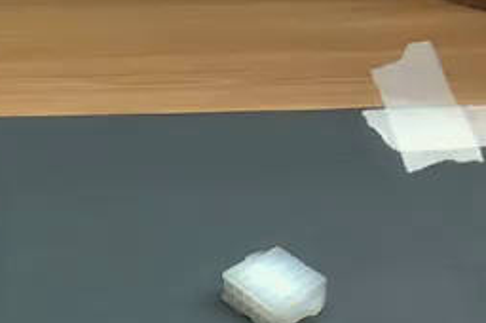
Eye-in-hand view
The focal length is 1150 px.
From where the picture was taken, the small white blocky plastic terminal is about 0.367 meters away.
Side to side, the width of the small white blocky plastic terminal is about 0.029 meters.
